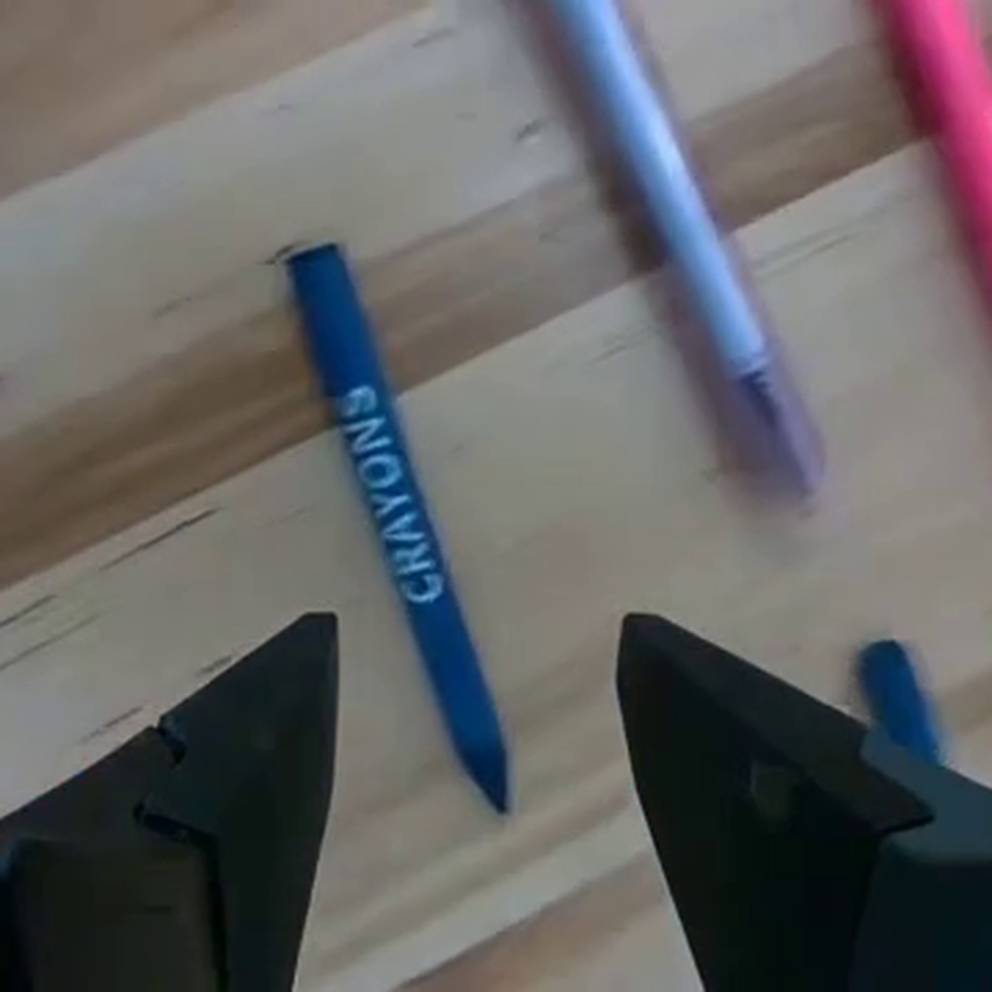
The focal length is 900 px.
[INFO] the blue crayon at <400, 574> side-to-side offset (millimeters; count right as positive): -12
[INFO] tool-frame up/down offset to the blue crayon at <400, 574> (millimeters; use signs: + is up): 2
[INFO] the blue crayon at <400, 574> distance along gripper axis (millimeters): 21
